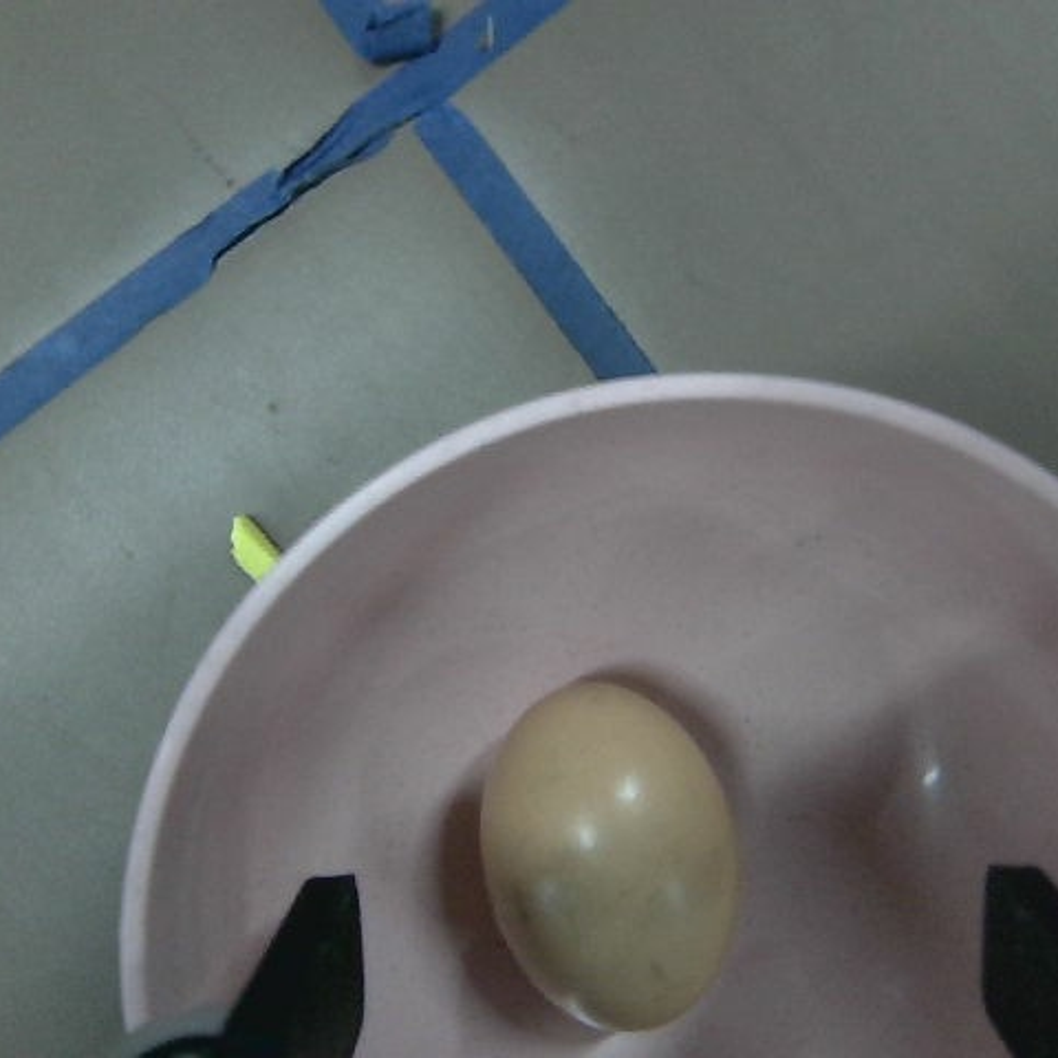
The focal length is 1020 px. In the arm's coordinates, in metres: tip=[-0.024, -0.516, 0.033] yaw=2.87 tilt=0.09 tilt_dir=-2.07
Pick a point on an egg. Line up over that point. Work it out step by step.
Egg: pixel (607, 880)
Spot straight below the gripper: (663, 894)
Offset right in the picture ≈ -0.009 m
Offset up in the picture ≈ 0.003 m
Picture right, in the arm's axes = (cos(yaw), sin(yaw)) = (cos(2.87), sin(2.87)) = (-0.963, 0.268)
Picture up, in the arm's axes = (-sin(yaw), cos(yaw)) = (-0.268, -0.963)
Move = offset right · picture right + offset up · picture up = -0.009 · (-0.963, 0.268) + 0.003 · (-0.268, -0.963) = (0.008, -0.005) m
Goal = tip + move = (-0.024, -0.516) + (0.008, -0.005) = (-0.016, -0.521) m
Distance to move = √(0.008² + (-0.005)²) = 0.009 m
Lined up before the move (within 0.02 m)? 0.009 < 0.02, so yes
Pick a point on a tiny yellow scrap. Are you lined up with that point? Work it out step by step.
Tiny yellow scrap: pixel (258, 545)
Spot straight below the gripper: (663, 894)
Offset right in the picture ≈ -0.073 m
Offset up in the picture ≈ 0.056 m
Picture right, in the arm's axes = (cos(yaw), sin(yaw)) = (cos(2.87), sin(2.87)) = (-0.963, 0.268)
Picture up, in the arm's axes = (-sin(yaw), cos(yaw)) = (-0.268, -0.963)
Move = offset right · picture right + offset up · picture up = -0.073 · (-0.963, 0.268) + 0.056 · (-0.268, -0.963) = (0.055, -0.073) m
Goal = tip + move = (-0.024, -0.516) + (0.055, -0.073) = (0.031, -0.589) m
Distance to move = √(0.055² + (-0.073)²) = 0.091 m
Lined up (within 0.02 m)? 0.091 ≥ 0.02, so no
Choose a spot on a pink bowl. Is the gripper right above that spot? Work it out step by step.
Pink bowl: pixel (867, 549)
Spot straight below the gripper: (663, 894)
Offset right in the picture ≈ 0.033 m
Offset up in the picture ≈ 0.054 m
Picture right, in the arm's axes = (cos(yaw), sin(yaw)) = (cos(2.87), sin(2.87)) = (-0.963, 0.268)
Picture up, in the arm's axes = (-sin(yaw), cos(yaw)) = (-0.268, -0.963)
Move = offset right · picture right + offset up · picture up = 0.033 · (-0.963, 0.268) + 0.054 · (-0.268, -0.963) = (-0.046, -0.043) m
Goal = tip + move = (-0.024, -0.516) + (-0.046, -0.043) = (-0.070, -0.559) m
Distance to move = √((-0.046)² + (-0.043)²) = 0.063 m
Lined up (within 0.02 m)? 0.063 ≥ 0.02, so no
